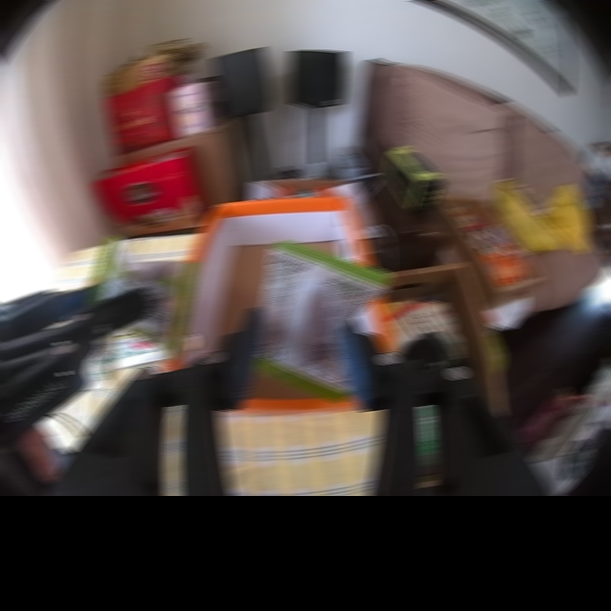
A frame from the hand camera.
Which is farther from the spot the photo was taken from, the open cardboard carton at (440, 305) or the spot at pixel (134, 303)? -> open cardboard carton at (440, 305)
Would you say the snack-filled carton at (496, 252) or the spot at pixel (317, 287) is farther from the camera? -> snack-filled carton at (496, 252)
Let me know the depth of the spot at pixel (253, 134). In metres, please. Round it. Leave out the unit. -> 0.75
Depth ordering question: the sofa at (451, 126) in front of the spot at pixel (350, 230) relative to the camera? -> No.
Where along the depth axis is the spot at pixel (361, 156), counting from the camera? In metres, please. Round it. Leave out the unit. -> 0.88
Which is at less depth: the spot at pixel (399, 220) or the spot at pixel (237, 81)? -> spot at pixel (399, 220)
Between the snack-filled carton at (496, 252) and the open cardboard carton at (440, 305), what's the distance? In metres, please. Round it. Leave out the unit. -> 0.28
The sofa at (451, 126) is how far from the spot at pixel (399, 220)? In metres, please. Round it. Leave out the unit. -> 0.51
